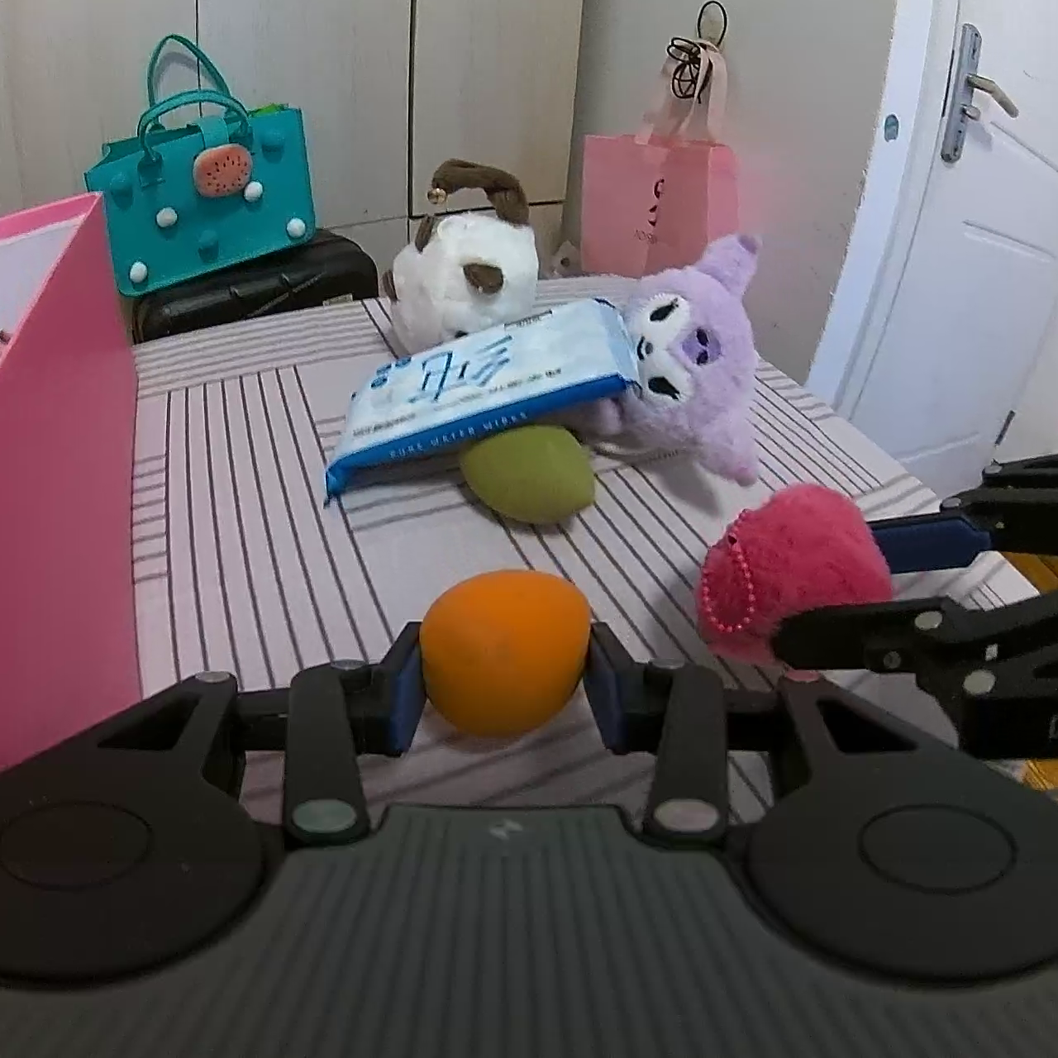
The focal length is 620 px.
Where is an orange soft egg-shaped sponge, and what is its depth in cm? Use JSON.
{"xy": [505, 649], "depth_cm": 12.9}
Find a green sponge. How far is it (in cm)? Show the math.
Pixel: (530, 474)
Edges: (470, 491), (591, 463)
Size in pixels = √((591 - 470)² + (491 - 463)²) = 124 px
True size ≈ 4.7 cm
Distance = focal length × true size / size in pixels = 620 × 4.7 / 124 = 23.5 cm
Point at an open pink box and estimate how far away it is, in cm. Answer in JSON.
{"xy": [26, 446], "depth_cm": 11.1}
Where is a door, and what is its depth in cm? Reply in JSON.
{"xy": [993, 232], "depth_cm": 73.2}
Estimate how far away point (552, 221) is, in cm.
119.0
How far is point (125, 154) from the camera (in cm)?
62.6
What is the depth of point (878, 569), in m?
0.154
